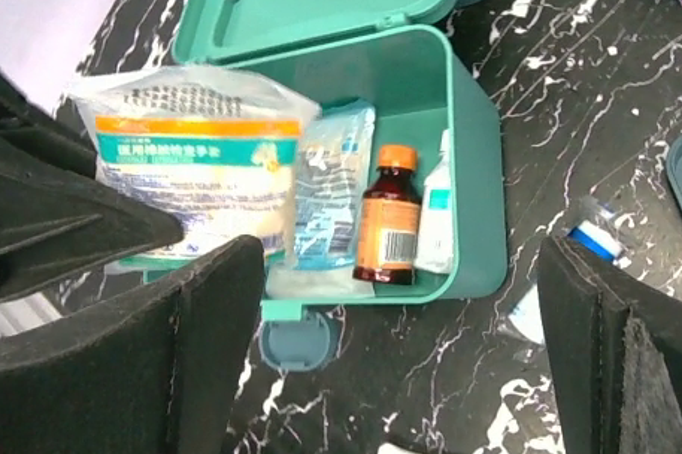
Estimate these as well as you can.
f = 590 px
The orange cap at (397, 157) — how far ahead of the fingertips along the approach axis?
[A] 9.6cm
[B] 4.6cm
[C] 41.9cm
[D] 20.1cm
[D] 20.1cm
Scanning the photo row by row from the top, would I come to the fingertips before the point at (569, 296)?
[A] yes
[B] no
[A] yes
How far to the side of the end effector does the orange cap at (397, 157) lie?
left: 1.2cm
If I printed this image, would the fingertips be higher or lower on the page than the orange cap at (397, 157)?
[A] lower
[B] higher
[A] lower
